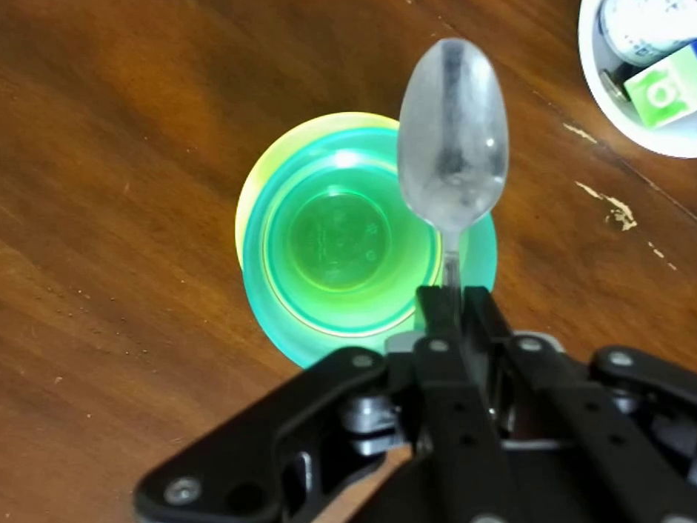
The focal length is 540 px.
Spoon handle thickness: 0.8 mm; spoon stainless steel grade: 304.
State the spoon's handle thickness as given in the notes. The spoon's handle thickness is given as 0.8 mm.
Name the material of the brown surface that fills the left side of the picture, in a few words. Brown wood
Work out how far the metal spoon near (452,141) is from the camera's viewpoint. Round it. 17 cm
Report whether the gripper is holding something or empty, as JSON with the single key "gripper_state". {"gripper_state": "holding something"}
How far is the blue-green cup near (338,241) from the spot at (89,355)? Round it. 16 cm
How far off is the blue-green cup near (338,241) from whoever took this picture? Round it. 31 cm
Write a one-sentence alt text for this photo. A black gripper holds a metal spoon above translucent green and yellow plastic cups on a wooden table, with a white container of small items in the corner.
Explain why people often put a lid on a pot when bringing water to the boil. A lid traps heat and steam, so the water boils sooner and uses less energy.
